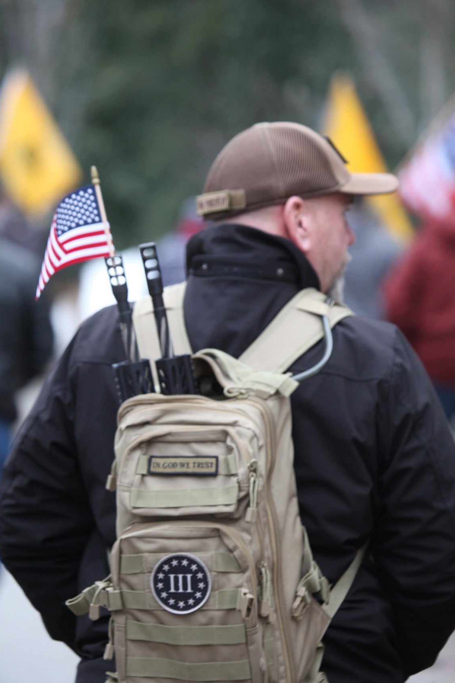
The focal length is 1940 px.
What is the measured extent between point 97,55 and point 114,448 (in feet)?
180

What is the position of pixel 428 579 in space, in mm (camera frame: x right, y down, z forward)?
(477, 567, 4621)

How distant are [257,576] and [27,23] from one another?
40269 millimetres

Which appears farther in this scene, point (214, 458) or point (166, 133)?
point (166, 133)

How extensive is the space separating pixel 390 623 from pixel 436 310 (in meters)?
6.68

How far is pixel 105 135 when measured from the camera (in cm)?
6025

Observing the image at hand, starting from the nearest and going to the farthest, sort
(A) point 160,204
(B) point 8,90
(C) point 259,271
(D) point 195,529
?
1. (D) point 195,529
2. (C) point 259,271
3. (B) point 8,90
4. (A) point 160,204

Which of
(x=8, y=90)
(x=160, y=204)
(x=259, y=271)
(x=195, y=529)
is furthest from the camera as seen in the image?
(x=160, y=204)

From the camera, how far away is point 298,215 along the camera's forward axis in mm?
4887

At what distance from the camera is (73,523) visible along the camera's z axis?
5.08m

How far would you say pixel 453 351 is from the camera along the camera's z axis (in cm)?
1108

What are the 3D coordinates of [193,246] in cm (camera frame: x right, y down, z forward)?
(-9, -24, 495)

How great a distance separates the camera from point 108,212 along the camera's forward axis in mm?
56937

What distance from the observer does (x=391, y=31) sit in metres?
43.5

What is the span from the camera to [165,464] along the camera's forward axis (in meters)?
4.07

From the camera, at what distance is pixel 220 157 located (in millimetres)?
5079

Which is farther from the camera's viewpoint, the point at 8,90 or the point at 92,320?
the point at 8,90

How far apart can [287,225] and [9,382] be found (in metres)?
4.99

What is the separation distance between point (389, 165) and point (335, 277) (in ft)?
139

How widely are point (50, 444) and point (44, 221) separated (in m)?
21.4

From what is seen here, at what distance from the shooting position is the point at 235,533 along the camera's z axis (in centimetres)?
400

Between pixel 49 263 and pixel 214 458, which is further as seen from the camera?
pixel 49 263

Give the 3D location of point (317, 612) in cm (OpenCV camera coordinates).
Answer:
(20, 62, 443)
